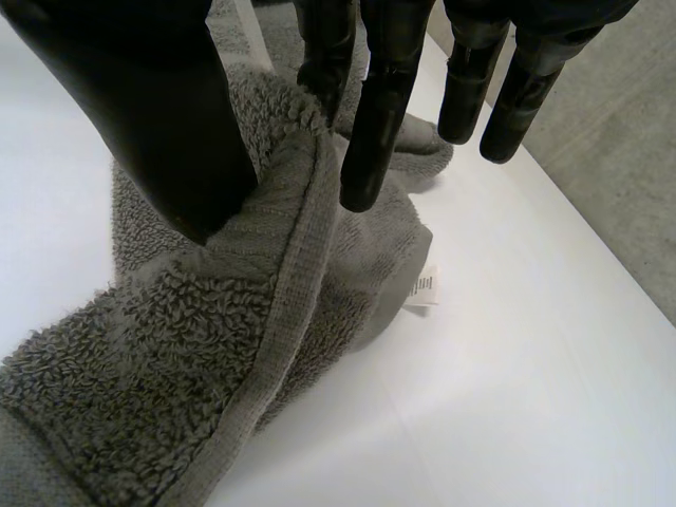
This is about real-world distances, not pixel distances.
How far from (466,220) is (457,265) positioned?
79 mm

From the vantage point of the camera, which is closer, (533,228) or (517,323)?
(517,323)

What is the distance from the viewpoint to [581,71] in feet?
2.065

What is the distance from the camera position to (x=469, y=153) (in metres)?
0.568

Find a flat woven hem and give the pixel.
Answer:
[290,275]

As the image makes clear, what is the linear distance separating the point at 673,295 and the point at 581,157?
0.232 m

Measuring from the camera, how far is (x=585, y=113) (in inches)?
24.72

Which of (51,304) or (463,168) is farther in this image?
(463,168)

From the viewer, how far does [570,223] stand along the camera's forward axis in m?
0.596

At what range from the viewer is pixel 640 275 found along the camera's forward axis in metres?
0.587

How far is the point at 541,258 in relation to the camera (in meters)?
0.489

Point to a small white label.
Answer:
[424, 286]

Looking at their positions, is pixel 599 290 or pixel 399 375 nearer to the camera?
pixel 399 375

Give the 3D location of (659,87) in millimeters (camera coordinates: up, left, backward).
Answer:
(221, -442, -560)

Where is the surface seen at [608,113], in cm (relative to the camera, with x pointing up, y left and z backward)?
(20.1, -40.3, -60.5)

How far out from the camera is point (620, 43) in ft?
1.935

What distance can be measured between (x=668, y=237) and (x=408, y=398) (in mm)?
502

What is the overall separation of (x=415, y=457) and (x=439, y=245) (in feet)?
0.667

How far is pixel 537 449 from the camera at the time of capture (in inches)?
12.36
